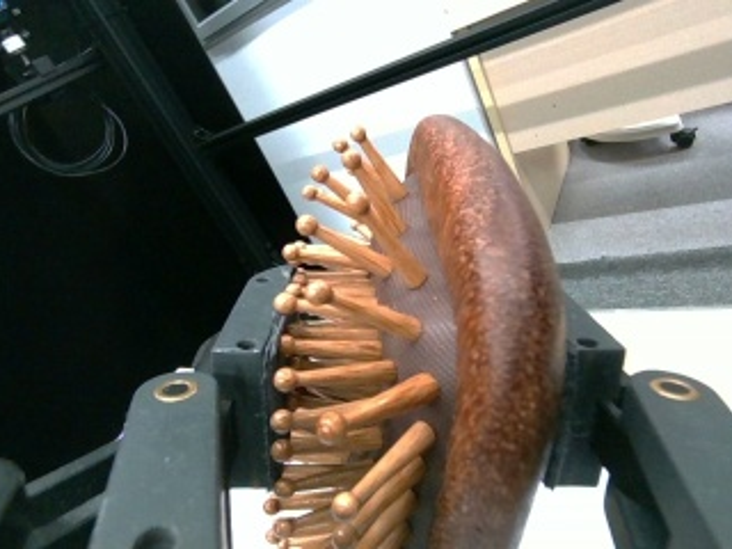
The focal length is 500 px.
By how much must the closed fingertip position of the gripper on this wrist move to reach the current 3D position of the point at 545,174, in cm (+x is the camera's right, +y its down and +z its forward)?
(54.8, -31.4, 143.6)

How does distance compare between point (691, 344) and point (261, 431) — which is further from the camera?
point (691, 344)

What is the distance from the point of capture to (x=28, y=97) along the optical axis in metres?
1.122

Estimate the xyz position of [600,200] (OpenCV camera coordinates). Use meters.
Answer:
(0.714, -0.227, 1.529)

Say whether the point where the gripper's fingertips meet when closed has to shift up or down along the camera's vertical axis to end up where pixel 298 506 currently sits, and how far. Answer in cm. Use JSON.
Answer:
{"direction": "down", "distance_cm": 3.5}

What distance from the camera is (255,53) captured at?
55.45 inches

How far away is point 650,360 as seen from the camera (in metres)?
0.329

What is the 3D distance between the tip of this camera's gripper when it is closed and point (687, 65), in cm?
124.3

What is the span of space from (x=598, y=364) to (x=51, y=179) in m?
1.418

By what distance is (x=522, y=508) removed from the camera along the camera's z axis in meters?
0.065

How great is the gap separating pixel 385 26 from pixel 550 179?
72.2 cm

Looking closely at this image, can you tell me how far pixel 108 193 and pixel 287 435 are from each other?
1.414 meters

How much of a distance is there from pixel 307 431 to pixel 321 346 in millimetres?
15

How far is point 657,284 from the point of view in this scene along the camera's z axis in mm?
1171

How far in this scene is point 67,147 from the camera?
4.120ft

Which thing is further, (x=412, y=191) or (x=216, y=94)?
(x=216, y=94)

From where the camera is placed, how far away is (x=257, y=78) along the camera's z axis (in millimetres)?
1461

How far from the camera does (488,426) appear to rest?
6.3 centimetres

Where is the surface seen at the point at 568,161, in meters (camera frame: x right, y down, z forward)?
(0.723, -0.405, 1.792)

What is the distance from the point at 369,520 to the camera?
76 mm

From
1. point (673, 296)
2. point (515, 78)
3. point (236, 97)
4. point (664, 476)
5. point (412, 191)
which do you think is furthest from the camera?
point (236, 97)

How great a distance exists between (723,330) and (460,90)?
106.2 cm

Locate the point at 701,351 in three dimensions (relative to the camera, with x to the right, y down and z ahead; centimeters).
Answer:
(21.3, 4.9, 32.0)

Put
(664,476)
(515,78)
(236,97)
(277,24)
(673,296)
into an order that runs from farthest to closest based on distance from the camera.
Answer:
(236,97) → (277,24) → (515,78) → (673,296) → (664,476)

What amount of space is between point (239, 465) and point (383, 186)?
0.189ft

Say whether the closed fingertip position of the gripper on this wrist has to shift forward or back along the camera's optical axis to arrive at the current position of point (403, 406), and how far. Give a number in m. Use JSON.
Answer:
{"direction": "back", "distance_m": 0.034}

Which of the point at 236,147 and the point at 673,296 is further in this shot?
the point at 236,147
